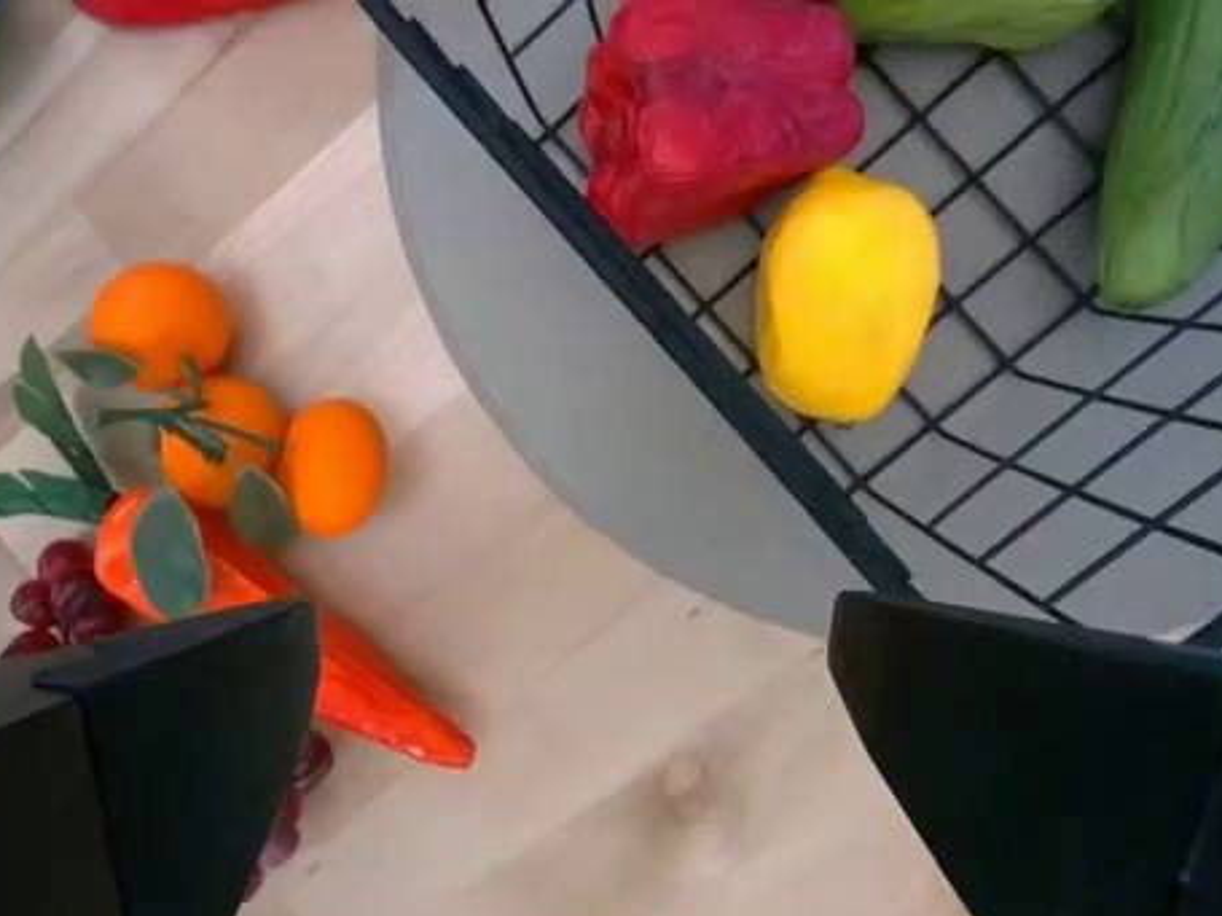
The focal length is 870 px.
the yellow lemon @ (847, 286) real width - 4.7 cm.
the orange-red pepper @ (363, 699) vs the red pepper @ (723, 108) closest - The red pepper.
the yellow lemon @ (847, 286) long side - 6.6 cm.
